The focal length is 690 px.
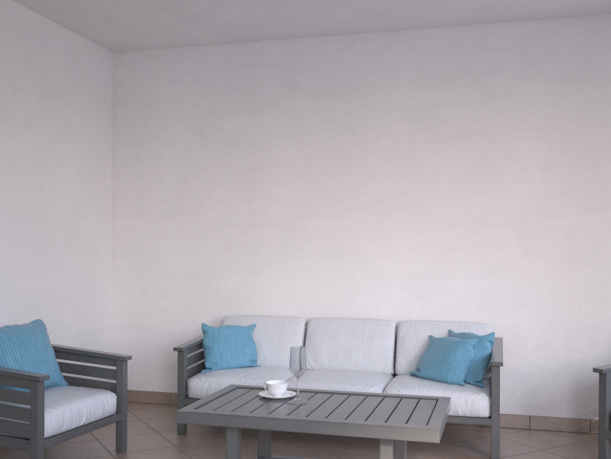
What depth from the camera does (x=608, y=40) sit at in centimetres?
477

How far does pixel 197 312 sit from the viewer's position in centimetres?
554

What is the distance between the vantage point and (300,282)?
17.4ft

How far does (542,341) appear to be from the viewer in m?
4.81

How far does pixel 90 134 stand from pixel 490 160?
3.08 meters

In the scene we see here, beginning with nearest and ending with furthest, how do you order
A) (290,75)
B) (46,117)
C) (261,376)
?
(261,376)
(46,117)
(290,75)

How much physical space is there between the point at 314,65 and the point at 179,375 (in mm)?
2523

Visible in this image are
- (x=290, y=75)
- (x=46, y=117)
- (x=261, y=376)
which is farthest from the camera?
(x=290, y=75)

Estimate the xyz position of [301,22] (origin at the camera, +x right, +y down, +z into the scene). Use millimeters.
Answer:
(-30, -1488, 5035)

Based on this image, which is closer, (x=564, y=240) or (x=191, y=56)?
(x=564, y=240)

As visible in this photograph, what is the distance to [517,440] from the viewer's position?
14.8ft

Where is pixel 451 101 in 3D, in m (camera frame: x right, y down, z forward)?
(1.06, -0.93, 5.05)

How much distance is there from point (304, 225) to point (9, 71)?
7.53 feet

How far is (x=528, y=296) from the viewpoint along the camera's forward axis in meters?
4.85

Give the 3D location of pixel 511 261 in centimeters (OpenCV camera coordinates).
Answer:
(147, 23, 489)

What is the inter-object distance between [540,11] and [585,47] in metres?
0.42

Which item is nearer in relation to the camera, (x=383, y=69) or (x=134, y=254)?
(x=383, y=69)

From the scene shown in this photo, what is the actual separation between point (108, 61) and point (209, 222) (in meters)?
1.58

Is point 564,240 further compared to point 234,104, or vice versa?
point 234,104

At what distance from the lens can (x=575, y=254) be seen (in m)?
4.78

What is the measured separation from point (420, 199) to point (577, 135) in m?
1.17

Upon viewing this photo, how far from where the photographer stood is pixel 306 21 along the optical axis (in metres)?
5.00

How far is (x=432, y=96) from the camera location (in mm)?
5089
